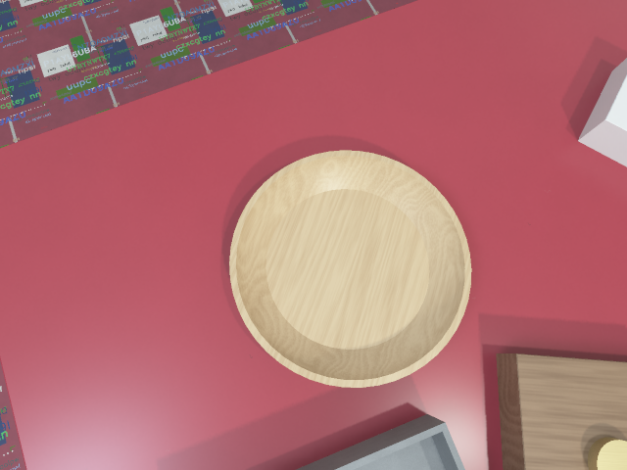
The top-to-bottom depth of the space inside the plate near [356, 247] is 2 centimeters.
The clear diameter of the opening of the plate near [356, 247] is 17 centimeters.
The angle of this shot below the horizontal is 73 deg.
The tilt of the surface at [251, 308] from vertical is 40 deg.
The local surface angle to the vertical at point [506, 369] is 0 deg.
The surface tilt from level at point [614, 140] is 90 deg.
